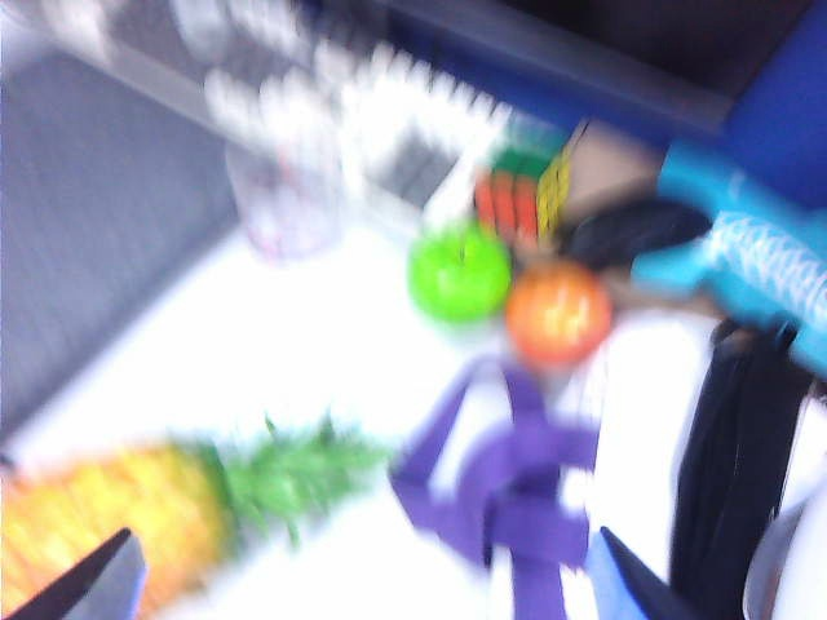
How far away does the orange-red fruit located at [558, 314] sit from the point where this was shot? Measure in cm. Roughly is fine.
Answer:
40 cm, roughly.
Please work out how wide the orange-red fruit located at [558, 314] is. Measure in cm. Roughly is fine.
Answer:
Around 8 cm, I'd say.
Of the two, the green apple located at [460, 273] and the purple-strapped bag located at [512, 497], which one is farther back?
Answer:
The green apple is the more distant one.
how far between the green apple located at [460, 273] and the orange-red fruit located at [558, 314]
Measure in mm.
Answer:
About 74 mm apart.
